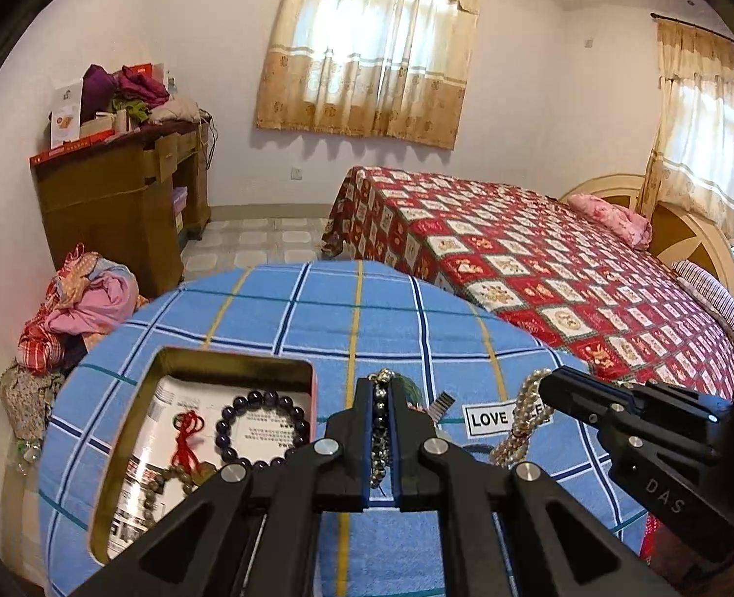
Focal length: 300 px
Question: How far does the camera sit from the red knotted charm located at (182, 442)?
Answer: Depth: 184 millimetres.

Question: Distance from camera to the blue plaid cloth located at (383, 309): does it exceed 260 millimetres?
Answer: Yes

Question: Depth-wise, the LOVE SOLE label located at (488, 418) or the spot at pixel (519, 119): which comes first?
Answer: That's the LOVE SOLE label located at (488, 418).

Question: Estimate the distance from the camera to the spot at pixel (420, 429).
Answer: About 87 millimetres.

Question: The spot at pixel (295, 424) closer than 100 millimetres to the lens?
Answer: No

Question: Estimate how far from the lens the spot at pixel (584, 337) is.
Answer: About 394 millimetres.

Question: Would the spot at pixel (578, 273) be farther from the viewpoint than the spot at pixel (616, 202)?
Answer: No

